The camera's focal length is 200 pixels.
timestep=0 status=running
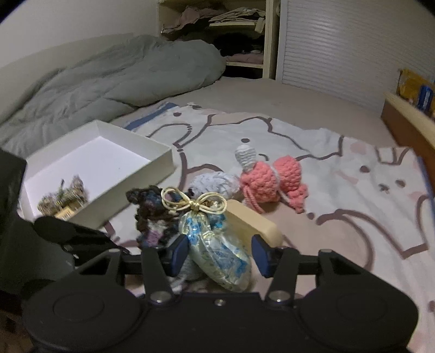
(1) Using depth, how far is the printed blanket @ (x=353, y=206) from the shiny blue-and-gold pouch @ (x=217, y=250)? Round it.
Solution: 10 inches
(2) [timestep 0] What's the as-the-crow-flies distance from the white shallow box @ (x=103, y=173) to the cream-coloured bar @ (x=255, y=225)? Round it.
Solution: 12 inches
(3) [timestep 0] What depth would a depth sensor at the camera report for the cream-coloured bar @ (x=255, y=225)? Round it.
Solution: 8 inches
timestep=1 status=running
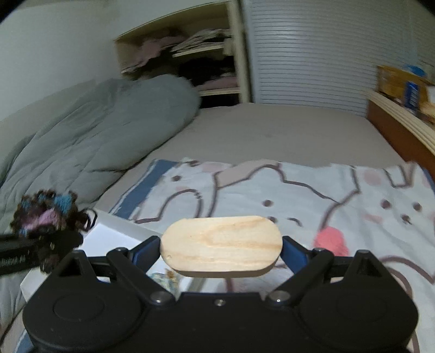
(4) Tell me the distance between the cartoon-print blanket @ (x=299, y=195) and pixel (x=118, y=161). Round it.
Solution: 21 inches
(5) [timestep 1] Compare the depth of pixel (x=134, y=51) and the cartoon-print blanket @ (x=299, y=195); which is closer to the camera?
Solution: The cartoon-print blanket @ (x=299, y=195)
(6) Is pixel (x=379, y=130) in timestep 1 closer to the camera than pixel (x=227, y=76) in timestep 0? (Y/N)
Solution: Y
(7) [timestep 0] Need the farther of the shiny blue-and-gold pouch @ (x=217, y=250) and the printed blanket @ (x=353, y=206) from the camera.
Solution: The printed blanket
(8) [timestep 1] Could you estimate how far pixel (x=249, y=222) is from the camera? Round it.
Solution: 5 inches
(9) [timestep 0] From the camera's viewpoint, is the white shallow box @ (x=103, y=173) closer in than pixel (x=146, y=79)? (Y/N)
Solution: Y
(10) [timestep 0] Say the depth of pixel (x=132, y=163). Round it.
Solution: 15 inches
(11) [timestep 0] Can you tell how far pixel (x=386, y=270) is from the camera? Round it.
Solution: 7 inches
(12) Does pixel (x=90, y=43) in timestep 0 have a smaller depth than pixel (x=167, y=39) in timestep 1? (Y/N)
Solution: Y
